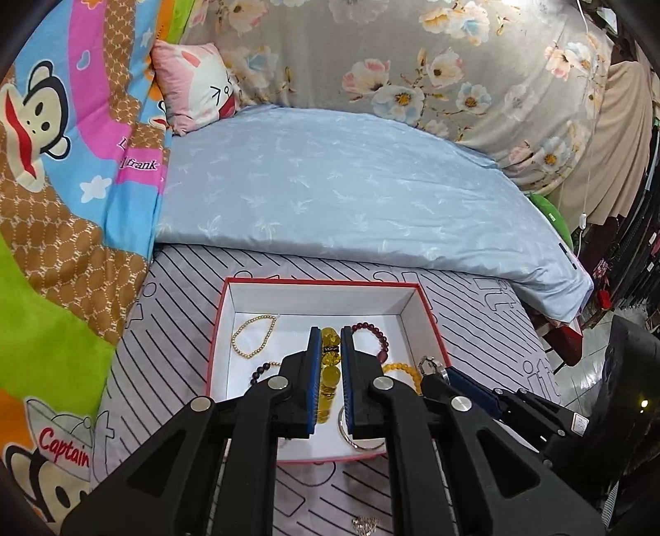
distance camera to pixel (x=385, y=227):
423 millimeters
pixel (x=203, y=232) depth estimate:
340 millimeters
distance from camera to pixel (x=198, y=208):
369 millimeters
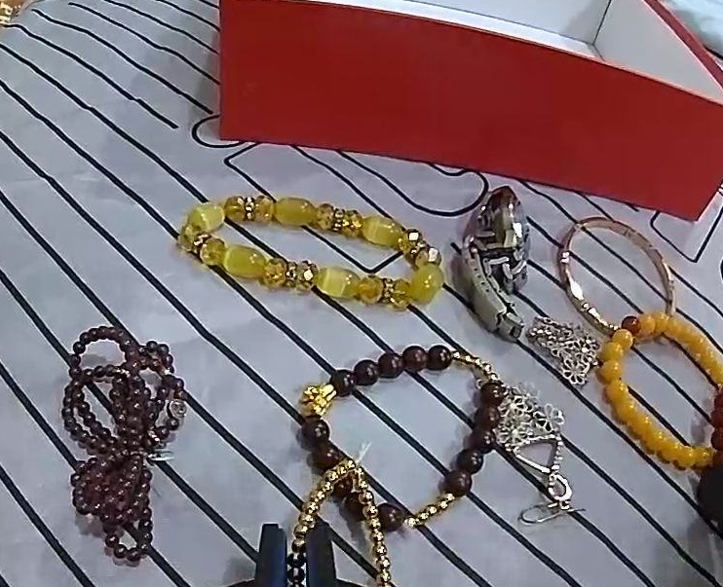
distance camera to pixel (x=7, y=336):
162 millimeters
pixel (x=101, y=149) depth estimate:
220 millimeters
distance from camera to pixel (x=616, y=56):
344 millimeters
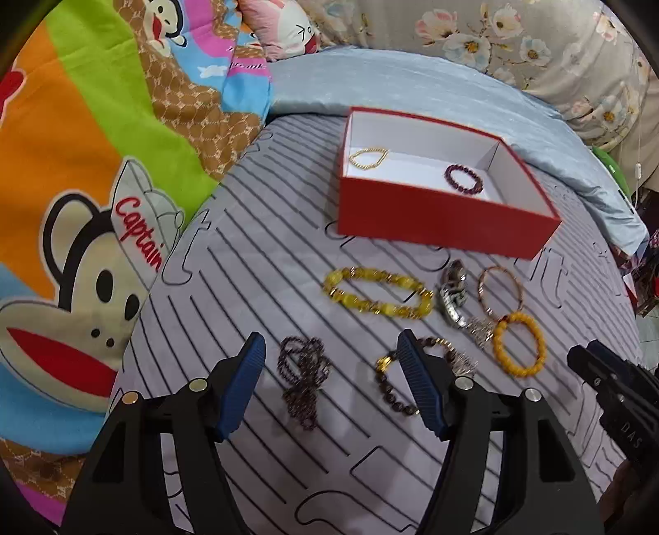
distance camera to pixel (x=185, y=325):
177 millimeters
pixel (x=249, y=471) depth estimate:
120 millimeters
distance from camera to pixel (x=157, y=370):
154 millimeters
